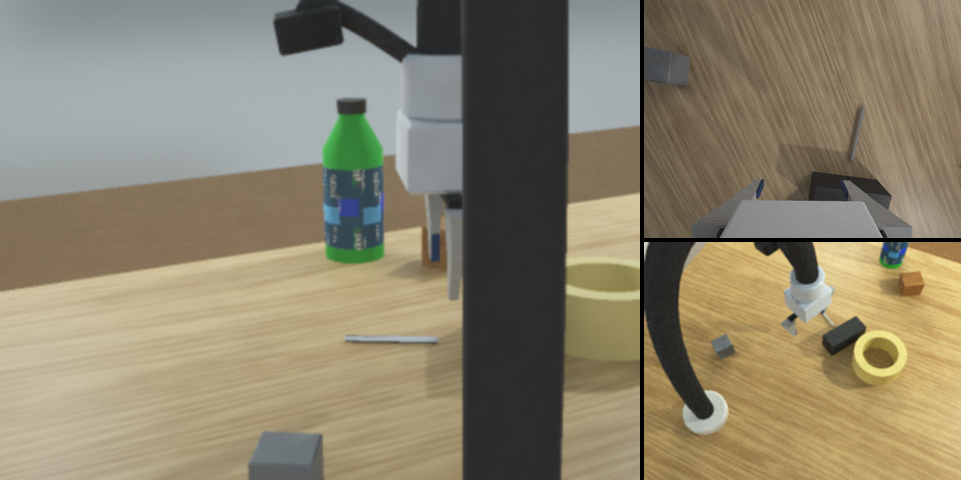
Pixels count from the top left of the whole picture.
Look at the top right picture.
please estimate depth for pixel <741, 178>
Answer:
About 25.0 cm from the camera.
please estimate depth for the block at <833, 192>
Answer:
About 21.2 cm from the camera.
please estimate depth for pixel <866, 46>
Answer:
About 22.7 cm from the camera.
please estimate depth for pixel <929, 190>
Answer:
About 26.1 cm from the camera.
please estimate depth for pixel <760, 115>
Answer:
About 23.7 cm from the camera.
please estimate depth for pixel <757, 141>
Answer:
About 24.3 cm from the camera.
